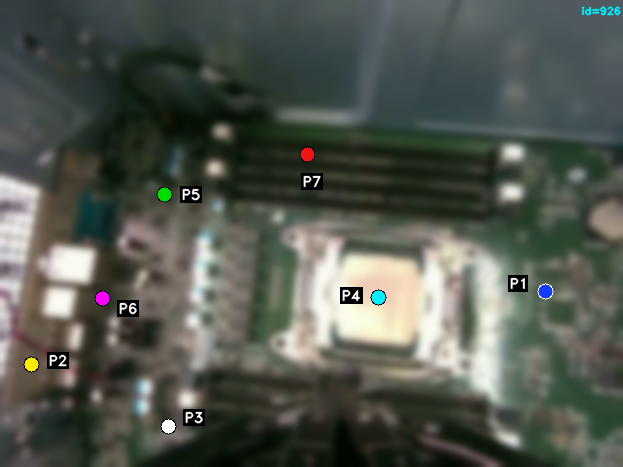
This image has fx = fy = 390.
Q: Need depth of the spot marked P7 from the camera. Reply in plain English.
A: 0.216 m from the camera.
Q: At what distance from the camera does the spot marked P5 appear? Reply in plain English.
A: Somewhere near 0.219 m.
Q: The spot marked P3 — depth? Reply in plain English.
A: It's 0.200 m away.
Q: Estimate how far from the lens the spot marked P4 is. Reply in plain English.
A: I'd say 0.195 m.
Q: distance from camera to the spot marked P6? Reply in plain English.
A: About 0.206 m from the camera.
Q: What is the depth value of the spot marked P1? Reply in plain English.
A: About 0.197 m.
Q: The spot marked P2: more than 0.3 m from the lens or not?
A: no
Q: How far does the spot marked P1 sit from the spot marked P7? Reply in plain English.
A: I get 0.145 m.
